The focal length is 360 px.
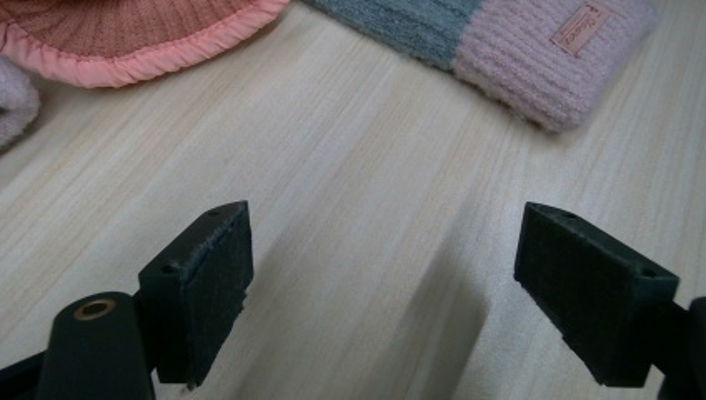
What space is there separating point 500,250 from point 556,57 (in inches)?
2.93

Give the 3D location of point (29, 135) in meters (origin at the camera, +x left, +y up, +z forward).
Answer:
(0.110, 0.022, 0.121)

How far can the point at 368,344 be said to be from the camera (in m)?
0.107

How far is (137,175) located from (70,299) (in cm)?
4.1

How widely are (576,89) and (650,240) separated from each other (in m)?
0.060

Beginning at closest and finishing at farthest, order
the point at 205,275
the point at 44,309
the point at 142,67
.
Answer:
1. the point at 205,275
2. the point at 44,309
3. the point at 142,67

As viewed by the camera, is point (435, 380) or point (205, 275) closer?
point (205, 275)

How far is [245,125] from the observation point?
0.426ft

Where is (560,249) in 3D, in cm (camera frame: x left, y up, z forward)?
(-4.5, -1.1, 7.9)

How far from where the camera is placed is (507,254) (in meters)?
0.121

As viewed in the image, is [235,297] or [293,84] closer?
[235,297]

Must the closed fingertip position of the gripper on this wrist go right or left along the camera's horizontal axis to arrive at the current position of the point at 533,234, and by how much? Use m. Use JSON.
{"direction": "right", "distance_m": 0.035}

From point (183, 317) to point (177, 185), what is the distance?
0.227 feet

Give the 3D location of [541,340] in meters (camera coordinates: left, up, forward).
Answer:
(-0.059, -0.044, 0.112)

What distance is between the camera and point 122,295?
0.205 feet

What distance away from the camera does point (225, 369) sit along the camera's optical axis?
10.1cm

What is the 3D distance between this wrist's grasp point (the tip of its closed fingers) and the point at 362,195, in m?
0.015

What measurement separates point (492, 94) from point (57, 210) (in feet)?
0.513

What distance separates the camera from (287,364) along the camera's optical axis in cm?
10.3

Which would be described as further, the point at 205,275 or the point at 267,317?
the point at 267,317

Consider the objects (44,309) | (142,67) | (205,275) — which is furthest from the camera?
(142,67)

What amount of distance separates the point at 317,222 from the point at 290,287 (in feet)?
0.073

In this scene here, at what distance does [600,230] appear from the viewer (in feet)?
0.249

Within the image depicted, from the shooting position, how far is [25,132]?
121 mm

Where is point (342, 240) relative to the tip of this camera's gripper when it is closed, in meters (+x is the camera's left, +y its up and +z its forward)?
(0.013, -0.006, 0.004)

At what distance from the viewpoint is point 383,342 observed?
0.353 feet

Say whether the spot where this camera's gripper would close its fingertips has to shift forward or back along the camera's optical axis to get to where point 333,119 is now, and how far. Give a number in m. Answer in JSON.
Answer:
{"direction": "forward", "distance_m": 0.020}
